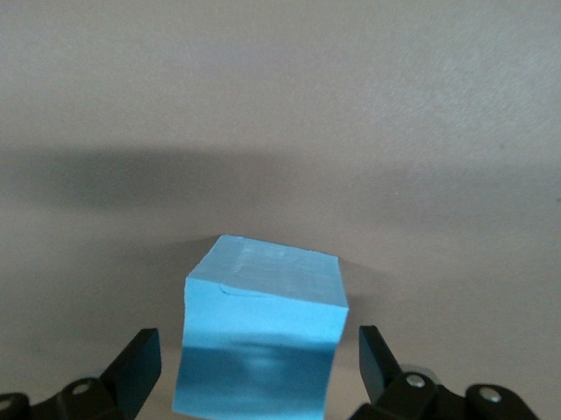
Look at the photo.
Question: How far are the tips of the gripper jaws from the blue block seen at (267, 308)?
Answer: 4.9cm

